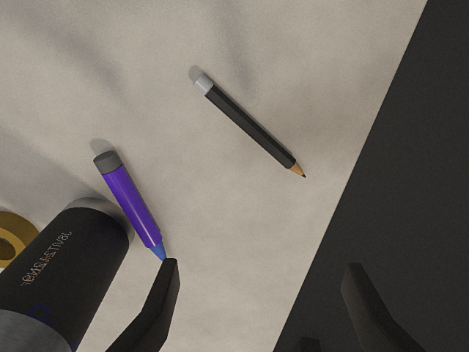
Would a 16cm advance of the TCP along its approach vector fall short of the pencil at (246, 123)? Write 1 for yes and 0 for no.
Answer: 0
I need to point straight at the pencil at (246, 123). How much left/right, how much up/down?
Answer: 0.7cm left / 4.5cm up
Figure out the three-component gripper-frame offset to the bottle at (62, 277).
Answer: 12.3cm left / 3.5cm down / 2.5cm forward
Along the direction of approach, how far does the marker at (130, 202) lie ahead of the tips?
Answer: 8.9cm
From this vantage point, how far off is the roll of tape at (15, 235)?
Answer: 24.2cm
